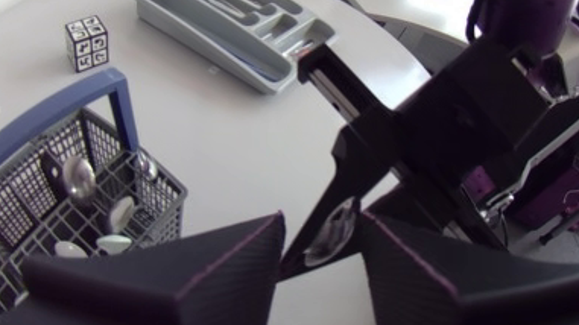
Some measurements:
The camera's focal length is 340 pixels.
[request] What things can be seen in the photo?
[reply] A cutlery basket with spoons, a cutlery tray, a patterned cube, and dark robot grippers around a white table.
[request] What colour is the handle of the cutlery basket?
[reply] Blue
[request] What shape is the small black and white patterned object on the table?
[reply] It is a cube.
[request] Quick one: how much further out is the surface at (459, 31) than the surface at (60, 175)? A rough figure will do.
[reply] 0.82 metres.
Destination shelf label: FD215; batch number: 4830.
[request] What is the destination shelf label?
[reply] FD215
